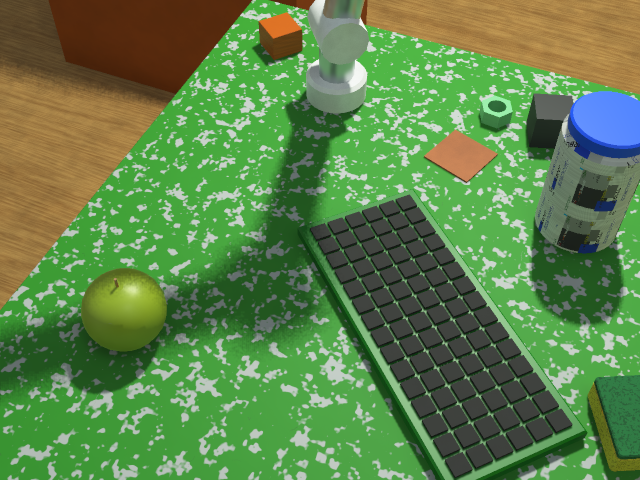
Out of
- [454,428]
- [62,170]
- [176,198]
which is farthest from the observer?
[62,170]

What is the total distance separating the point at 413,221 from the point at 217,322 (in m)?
0.22

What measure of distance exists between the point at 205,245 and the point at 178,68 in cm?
125.0

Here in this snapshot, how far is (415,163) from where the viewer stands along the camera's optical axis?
90.0 cm

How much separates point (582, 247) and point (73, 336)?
1.598 ft

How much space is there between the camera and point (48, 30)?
2.22 m

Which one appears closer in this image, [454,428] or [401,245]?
[454,428]

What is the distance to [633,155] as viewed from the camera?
71.8cm

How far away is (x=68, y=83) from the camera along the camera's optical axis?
2.08m

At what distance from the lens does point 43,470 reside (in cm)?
67.2

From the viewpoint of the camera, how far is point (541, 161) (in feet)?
2.96

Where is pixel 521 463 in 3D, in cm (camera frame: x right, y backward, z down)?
(16.2, -66.8, 17.9)

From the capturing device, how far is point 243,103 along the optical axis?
0.96m

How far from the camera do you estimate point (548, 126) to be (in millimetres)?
892

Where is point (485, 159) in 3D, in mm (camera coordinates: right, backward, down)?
(179, -901, -87)

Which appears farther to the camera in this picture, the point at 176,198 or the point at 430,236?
the point at 176,198

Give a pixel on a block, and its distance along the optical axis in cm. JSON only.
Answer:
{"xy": [280, 36], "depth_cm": 99.1}

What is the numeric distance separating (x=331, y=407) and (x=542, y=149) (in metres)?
0.39
